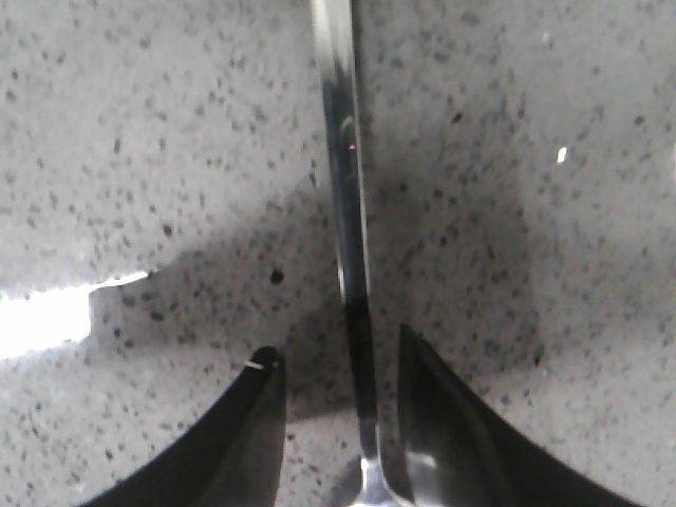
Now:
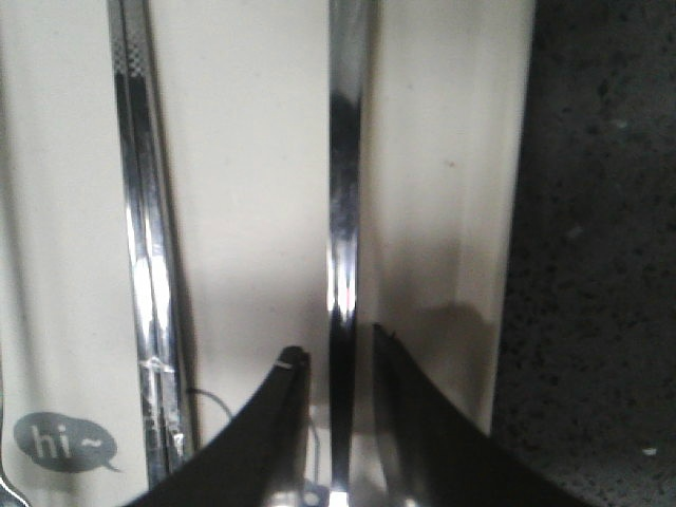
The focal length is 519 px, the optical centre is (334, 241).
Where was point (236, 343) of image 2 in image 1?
out of view
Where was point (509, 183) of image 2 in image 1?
out of view
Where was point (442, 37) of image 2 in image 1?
out of view
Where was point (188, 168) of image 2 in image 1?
out of view
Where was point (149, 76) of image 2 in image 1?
out of view
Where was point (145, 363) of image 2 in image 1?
out of view
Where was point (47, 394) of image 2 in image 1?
out of view
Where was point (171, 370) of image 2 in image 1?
out of view
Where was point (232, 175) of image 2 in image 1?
out of view
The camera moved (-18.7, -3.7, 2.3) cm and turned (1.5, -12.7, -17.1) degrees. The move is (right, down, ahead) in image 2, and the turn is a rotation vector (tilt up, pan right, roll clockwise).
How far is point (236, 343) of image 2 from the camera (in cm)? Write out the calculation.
Same point in image 1: out of view, so can't triangulate
Estimated depth ≈ 13.4 cm
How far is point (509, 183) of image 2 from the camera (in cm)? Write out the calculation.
Same point in image 1: out of view, so can't triangulate
Estimated depth ≈ 11.4 cm
